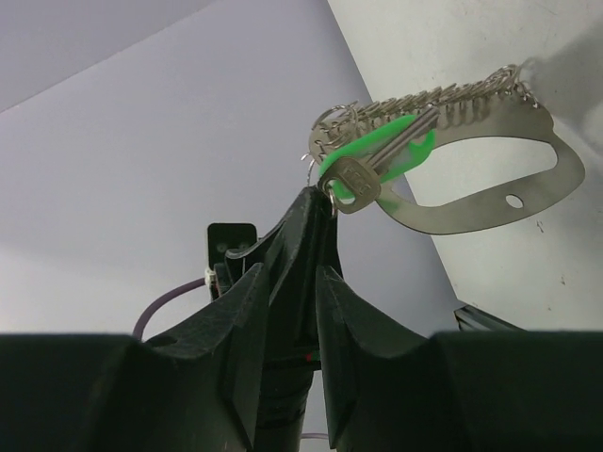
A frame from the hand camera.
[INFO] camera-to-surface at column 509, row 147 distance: 27.6 cm
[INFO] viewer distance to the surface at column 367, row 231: 69.7 cm
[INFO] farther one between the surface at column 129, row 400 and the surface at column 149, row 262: the surface at column 149, row 262
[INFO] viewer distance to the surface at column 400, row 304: 68.1 cm
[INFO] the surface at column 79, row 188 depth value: 77.1 cm
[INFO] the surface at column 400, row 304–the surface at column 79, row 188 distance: 69.0 cm
